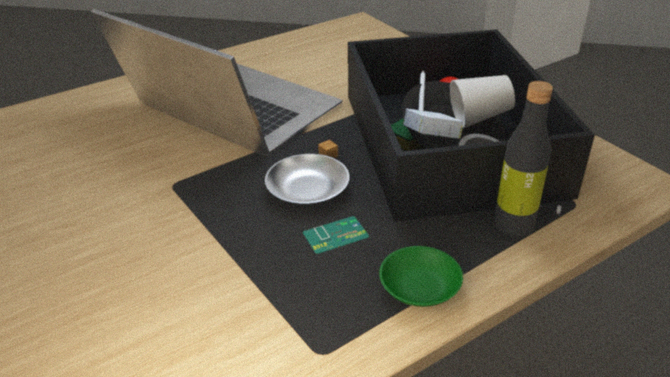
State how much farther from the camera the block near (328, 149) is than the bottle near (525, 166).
23.0 centimeters.

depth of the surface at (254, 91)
127.9 centimeters.

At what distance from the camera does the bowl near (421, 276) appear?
85.7 centimeters.

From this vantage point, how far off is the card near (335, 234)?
93.6 centimeters.

